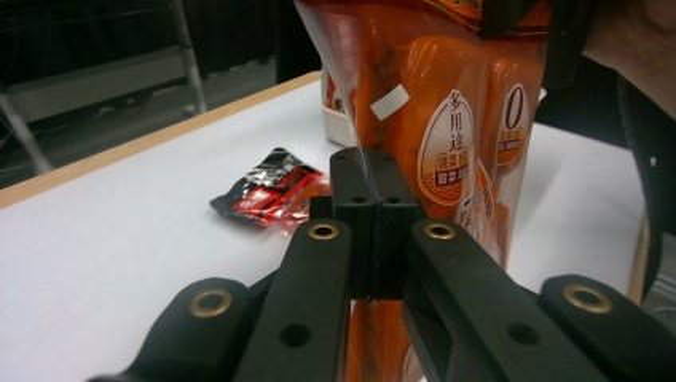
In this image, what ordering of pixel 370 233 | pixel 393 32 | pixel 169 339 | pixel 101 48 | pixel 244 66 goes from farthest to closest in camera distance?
pixel 244 66 > pixel 101 48 > pixel 393 32 > pixel 370 233 > pixel 169 339

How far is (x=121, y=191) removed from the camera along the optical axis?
0.376 m

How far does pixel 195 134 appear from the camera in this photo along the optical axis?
47.7 cm

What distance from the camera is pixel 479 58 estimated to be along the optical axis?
0.123m

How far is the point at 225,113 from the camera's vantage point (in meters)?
0.559

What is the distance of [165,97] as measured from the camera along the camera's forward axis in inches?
85.38

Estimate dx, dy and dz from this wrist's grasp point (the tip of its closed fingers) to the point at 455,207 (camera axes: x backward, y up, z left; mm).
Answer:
(-25, -11, -40)

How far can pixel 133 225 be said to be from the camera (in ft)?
1.103

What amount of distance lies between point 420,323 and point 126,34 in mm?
2239

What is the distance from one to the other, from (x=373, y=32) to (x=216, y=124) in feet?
1.425

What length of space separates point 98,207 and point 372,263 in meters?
0.368

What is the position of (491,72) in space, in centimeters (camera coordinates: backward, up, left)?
(-14.3, 5.0, -6.4)

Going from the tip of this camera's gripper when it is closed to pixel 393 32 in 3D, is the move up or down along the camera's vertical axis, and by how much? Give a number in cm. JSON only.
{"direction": "up", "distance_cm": 4.7}

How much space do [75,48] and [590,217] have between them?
85.22 inches

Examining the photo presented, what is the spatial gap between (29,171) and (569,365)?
2002mm

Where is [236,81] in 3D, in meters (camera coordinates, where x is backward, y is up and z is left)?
(-2.397, 0.762, 0.702)

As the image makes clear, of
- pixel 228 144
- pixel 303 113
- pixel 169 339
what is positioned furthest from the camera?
pixel 303 113

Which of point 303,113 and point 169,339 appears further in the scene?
point 303,113

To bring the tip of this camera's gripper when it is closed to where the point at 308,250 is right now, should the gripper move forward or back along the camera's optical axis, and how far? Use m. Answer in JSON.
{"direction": "back", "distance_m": 0.035}

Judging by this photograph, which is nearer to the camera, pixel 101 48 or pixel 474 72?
pixel 474 72

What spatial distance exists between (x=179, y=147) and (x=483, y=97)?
1.340 ft

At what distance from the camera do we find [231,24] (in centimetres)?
234.4

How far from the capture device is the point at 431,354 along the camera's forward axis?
0.070 m

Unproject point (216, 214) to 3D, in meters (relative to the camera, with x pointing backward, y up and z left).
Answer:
(-0.350, -0.023, 0.123)

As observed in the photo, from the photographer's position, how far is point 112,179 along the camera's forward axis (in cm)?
39.4

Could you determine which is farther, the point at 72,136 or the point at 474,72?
the point at 72,136

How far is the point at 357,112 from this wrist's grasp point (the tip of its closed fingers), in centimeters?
2.9
